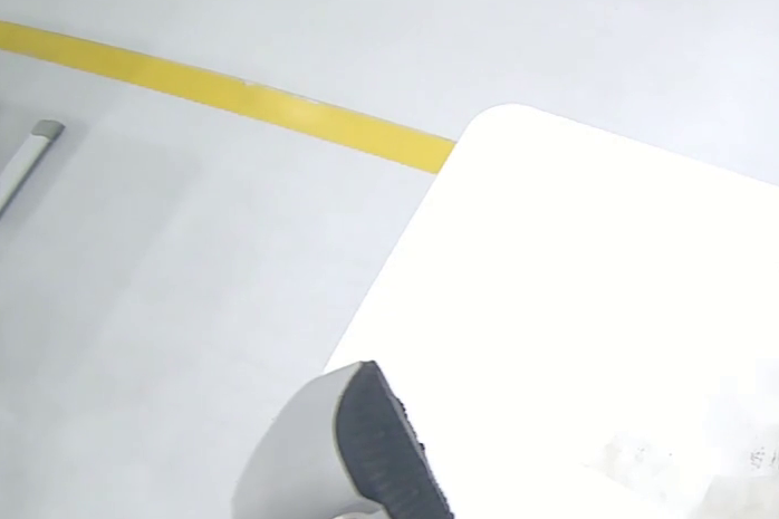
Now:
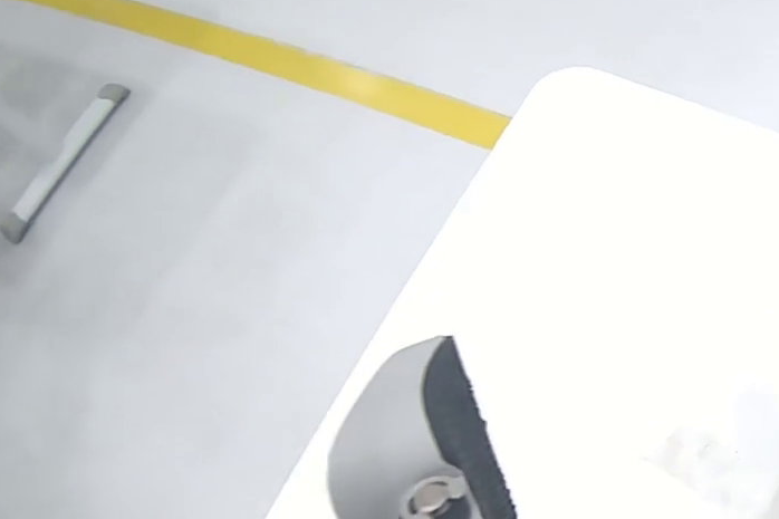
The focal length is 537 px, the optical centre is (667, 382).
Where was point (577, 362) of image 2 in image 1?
[520, 380]
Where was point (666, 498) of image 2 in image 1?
[607, 499]
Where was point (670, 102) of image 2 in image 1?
[597, 136]
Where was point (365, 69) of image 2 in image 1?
[306, 98]
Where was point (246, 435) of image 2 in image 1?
[200, 469]
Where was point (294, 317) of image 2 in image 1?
[243, 348]
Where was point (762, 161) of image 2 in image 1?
[683, 188]
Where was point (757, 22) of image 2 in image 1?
[690, 44]
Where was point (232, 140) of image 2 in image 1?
[172, 172]
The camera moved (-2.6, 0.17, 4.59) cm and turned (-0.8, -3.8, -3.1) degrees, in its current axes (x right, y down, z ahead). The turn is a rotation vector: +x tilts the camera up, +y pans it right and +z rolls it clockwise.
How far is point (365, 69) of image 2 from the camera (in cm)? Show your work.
In image 1: (306, 98)
Lens distortion: too large to triangulate
Estimated depth ≈ 130.8 cm
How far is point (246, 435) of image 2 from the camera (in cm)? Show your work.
In image 1: (200, 469)
Lens distortion: too large to triangulate
Estimated depth ≈ 105.3 cm
